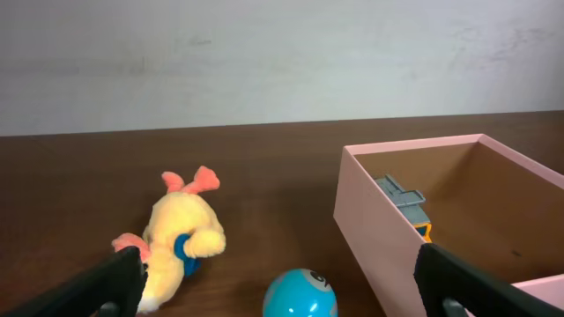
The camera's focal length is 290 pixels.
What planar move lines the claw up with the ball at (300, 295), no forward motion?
13 millimetres to the right, then 108 millimetres down
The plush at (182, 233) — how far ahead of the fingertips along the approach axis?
139 millimetres
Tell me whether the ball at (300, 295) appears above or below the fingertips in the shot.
below
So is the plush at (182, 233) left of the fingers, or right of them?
left
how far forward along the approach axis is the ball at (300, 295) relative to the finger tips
72 millimetres
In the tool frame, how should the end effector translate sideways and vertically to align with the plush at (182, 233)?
94 millimetres to the left, then 109 millimetres down
